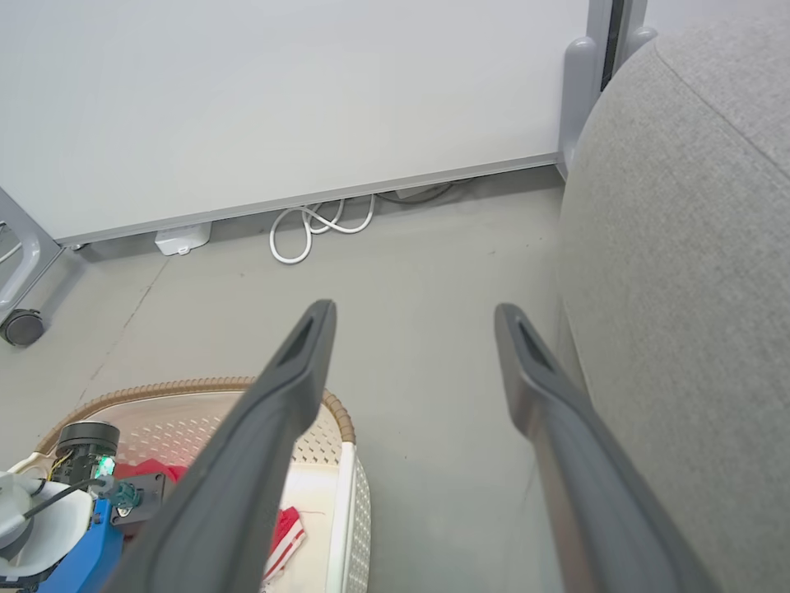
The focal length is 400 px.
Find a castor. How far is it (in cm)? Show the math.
Location: (23, 326)
Edges: (9, 343), (37, 310)
Span in pixels = √((37 − 9)² + (343 − 310)²) = 43 px
Physical span ≈ 6.7 cm
Depth = focal length × physical span ÷ span in pixels = 400 × 6.7 ÷ 43 = 62.3 cm
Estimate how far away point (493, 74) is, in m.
0.54
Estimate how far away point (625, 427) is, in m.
0.24
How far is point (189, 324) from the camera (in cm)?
63.1
